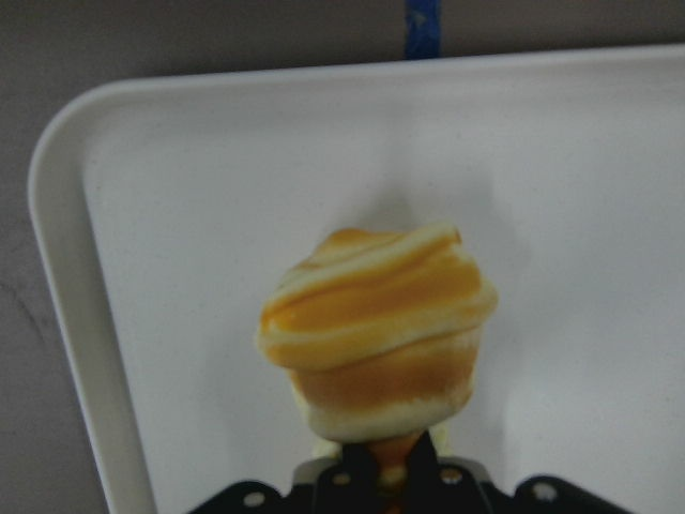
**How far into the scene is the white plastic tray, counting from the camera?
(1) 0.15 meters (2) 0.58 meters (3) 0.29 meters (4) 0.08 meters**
(1)

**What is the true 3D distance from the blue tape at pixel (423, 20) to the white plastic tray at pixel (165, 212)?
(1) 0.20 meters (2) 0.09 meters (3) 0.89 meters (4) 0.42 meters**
(2)

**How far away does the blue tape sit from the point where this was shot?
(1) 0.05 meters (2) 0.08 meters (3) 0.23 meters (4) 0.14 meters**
(4)

